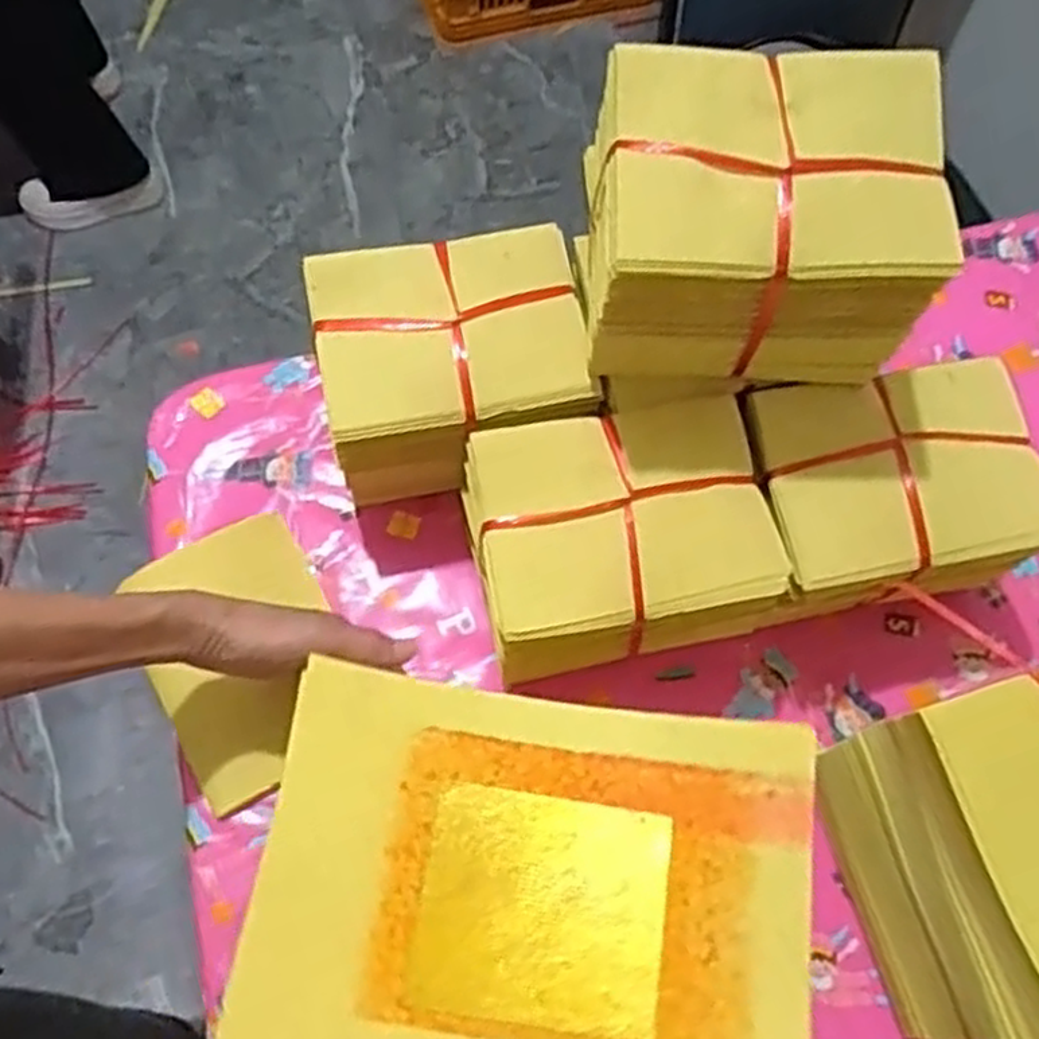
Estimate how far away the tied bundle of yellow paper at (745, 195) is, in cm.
50.4
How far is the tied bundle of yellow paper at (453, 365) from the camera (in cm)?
61.8
